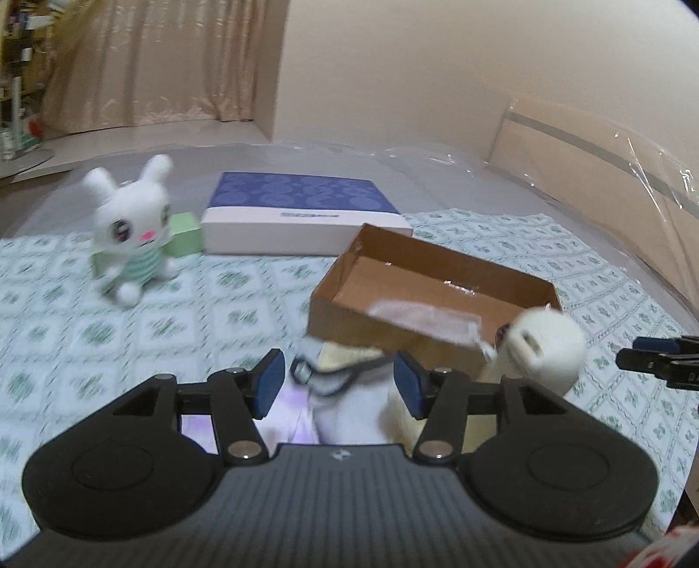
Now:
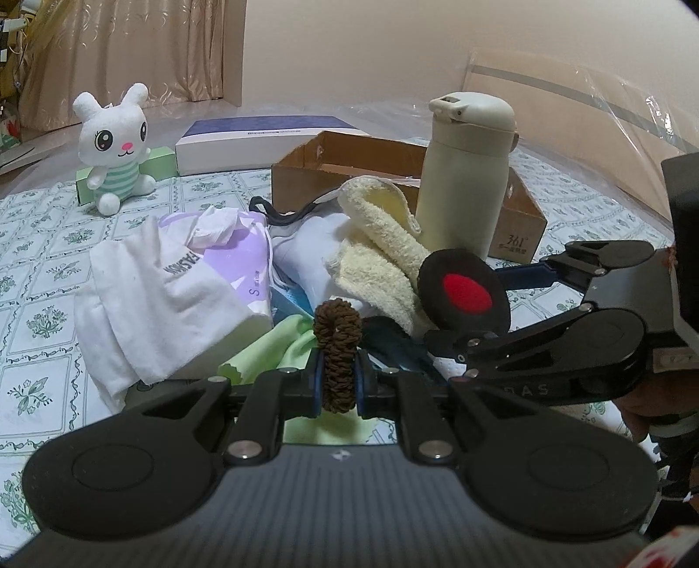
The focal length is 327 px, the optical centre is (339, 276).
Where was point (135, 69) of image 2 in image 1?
[164, 80]
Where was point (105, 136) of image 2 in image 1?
[123, 227]
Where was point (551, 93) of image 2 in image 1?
[588, 154]
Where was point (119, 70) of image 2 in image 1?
[147, 78]
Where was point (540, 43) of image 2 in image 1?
[582, 98]
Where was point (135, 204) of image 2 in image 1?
[157, 293]
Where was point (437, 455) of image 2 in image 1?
on the gripper
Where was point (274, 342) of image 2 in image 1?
hidden
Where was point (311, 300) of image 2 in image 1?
hidden
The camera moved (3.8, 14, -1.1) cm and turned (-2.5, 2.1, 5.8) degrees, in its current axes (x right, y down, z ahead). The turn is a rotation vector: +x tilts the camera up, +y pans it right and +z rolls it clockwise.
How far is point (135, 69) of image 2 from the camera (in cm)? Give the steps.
In image 1: (164, 80)
Lens distortion: too large to triangulate
Estimated depth ≈ 133.0 cm
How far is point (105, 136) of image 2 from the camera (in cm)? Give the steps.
In image 1: (123, 227)
Lens distortion: too large to triangulate
Estimated depth ≈ 32.1 cm
